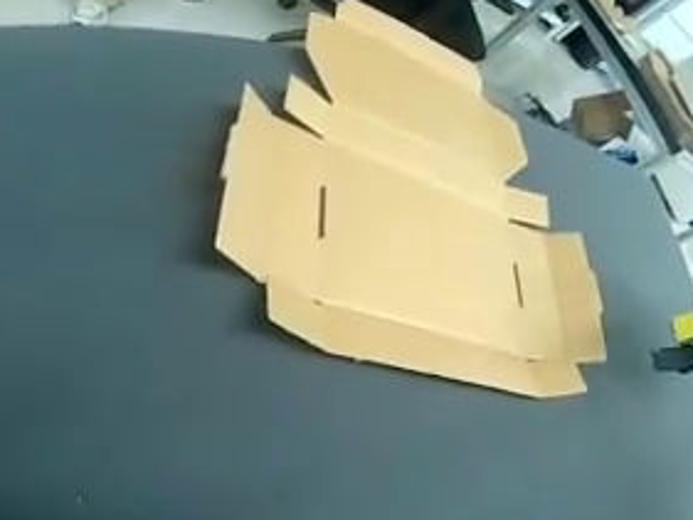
[request] I'd like to know which is nearer the camera: pixel (x=681, y=203) or pixel (x=565, y=481).
[reply] Pixel (x=565, y=481).
[request] Relative to the camera, is pixel (x=615, y=8) nearer than pixel (x=385, y=48)?
[reply] No.
[request] Let me know how far beyond pixel (x=590, y=129) pixel (x=536, y=23) sits along the viewing direction. Measure in centimetres. Round it. Write numbers in words.
[reply] One hundred thirty-two centimetres.
